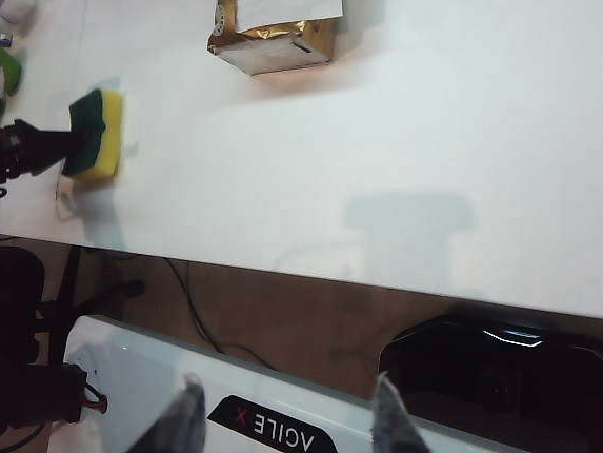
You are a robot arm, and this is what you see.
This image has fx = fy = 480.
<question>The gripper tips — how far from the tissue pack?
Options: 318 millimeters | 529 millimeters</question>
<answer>318 millimeters</answer>
